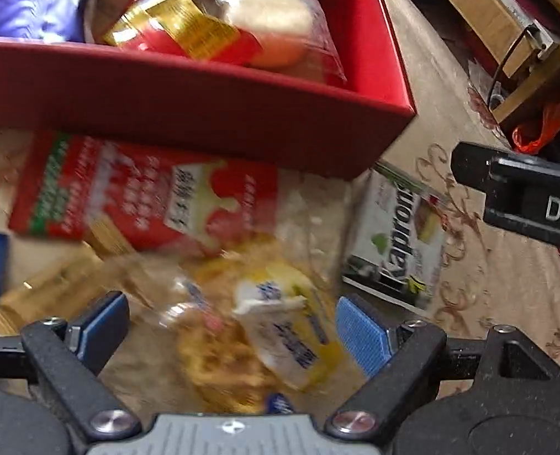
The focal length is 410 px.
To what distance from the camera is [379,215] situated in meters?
0.224

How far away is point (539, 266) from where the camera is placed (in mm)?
276

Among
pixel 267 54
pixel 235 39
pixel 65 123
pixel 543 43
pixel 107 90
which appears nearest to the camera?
pixel 107 90

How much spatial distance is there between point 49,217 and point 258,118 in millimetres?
112

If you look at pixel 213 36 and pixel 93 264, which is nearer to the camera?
pixel 93 264

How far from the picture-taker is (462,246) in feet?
0.841

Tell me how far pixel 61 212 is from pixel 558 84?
1.786 ft

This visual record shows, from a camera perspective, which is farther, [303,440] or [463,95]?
[463,95]

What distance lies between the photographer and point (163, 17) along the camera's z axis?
0.670ft

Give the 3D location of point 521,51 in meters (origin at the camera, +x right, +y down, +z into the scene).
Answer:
(0.285, -0.194, 0.382)

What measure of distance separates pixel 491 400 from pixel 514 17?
0.490 meters

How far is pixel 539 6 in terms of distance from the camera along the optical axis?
1.317 feet

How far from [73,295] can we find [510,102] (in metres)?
0.543

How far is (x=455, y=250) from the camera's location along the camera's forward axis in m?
0.253

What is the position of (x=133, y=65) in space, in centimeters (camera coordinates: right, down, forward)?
(-6.1, -6.8, 15.6)

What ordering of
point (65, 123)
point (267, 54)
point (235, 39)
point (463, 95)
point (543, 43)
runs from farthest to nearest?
point (543, 43)
point (463, 95)
point (267, 54)
point (235, 39)
point (65, 123)

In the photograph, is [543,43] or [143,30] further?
[543,43]

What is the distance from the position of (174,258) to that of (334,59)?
0.156m

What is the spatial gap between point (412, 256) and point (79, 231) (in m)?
0.174

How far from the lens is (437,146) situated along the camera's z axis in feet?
0.934

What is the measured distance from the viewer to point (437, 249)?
228 millimetres

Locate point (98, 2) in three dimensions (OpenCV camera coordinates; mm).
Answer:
(-129, -164, 244)

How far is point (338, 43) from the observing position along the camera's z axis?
0.282 m
